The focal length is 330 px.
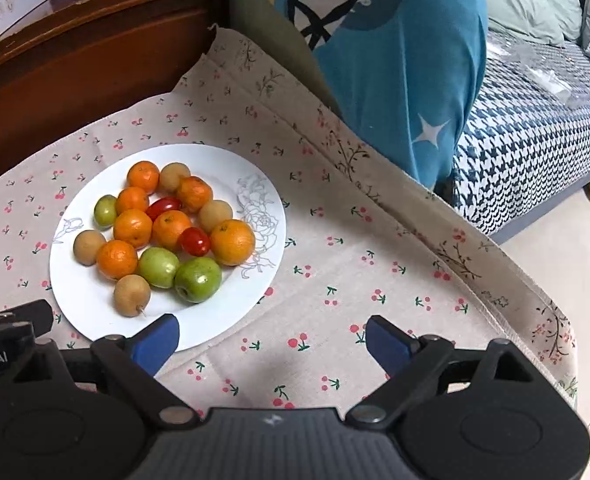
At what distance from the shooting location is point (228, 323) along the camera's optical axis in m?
0.21

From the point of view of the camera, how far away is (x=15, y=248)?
24.0 centimetres

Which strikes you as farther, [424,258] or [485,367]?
[424,258]

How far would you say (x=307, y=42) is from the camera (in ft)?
0.70

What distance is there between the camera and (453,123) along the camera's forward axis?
19.1 centimetres

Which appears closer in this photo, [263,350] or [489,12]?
[263,350]

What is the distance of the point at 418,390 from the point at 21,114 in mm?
480

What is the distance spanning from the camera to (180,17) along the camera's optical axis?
31.3 centimetres

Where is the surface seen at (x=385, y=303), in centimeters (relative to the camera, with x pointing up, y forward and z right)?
(-4.7, 23.4, 6.8)

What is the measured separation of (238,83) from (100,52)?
0.602 feet

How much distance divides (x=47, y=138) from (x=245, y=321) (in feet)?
1.25

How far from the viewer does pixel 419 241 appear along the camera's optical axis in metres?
0.24

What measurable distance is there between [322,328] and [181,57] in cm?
36.9

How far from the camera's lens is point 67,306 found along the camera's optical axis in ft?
0.67

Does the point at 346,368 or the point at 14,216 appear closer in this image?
the point at 346,368

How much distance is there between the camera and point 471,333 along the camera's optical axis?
216 mm

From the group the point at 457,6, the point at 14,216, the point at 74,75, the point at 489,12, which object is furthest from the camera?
the point at 489,12

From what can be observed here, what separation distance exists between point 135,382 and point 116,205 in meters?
0.23

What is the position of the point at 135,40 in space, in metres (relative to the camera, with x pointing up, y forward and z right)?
(0.244, 0.308, -0.189)

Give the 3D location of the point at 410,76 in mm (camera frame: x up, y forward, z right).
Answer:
(95, 165, 68)

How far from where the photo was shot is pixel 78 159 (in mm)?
309

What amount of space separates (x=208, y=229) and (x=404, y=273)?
15.7cm

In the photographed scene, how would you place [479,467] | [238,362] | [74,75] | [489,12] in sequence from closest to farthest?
[479,467] → [238,362] → [74,75] → [489,12]
